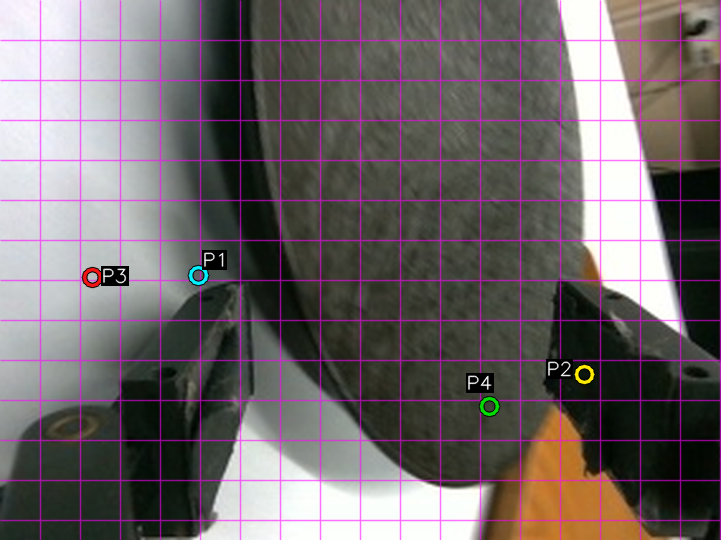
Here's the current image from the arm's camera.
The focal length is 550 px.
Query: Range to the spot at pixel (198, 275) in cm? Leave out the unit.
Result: 12.0
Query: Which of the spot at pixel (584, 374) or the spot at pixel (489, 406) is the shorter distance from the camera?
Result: spot at pixel (584, 374)
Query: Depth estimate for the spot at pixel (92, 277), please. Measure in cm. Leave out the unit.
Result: 10.0
